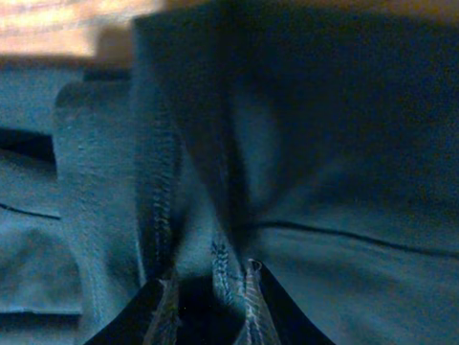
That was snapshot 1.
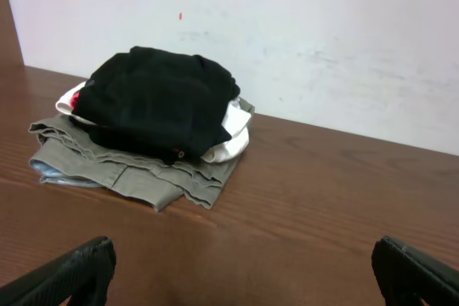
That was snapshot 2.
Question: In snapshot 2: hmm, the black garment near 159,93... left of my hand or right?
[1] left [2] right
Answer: 1

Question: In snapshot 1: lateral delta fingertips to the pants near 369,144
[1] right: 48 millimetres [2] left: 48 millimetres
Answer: 1

